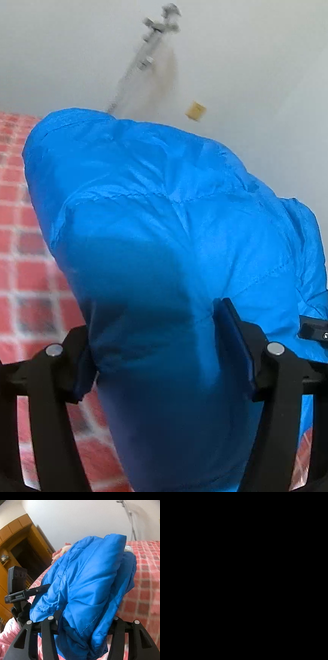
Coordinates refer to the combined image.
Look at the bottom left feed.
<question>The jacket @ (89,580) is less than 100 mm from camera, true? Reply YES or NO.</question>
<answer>YES</answer>
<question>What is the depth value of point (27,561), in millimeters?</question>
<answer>2469 mm</answer>
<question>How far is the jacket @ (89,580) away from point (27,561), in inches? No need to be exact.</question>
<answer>131 in</answer>
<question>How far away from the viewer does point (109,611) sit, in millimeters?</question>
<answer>75 mm</answer>
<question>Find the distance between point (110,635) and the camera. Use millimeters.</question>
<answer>157 mm</answer>
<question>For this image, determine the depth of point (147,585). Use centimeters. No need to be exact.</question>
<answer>19 cm</answer>
